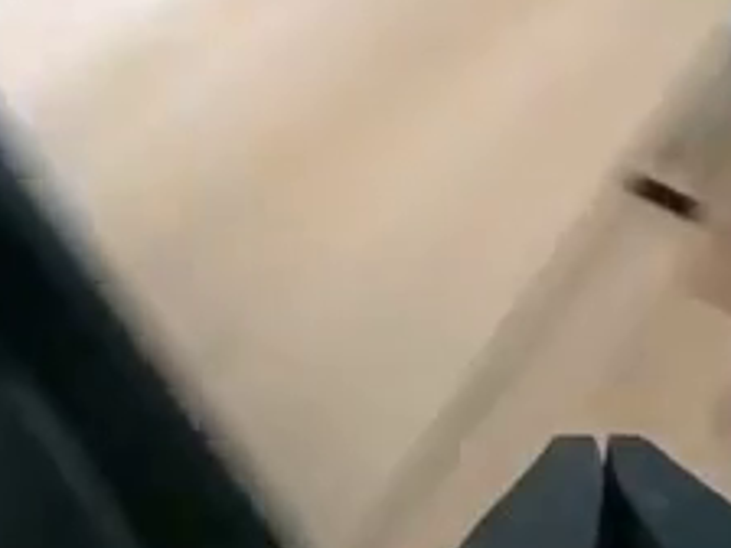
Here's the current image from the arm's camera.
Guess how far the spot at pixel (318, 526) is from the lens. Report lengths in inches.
Roughly 8.5 inches.
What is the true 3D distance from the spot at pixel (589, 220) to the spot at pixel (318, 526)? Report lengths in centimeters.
Around 10.0 centimeters, point to point.
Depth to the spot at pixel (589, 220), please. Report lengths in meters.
About 0.257 meters from the camera.
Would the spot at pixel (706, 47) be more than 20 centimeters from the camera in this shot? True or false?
True
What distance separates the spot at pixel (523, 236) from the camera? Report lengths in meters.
Estimated at 0.255 meters.
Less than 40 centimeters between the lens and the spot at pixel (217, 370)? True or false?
True
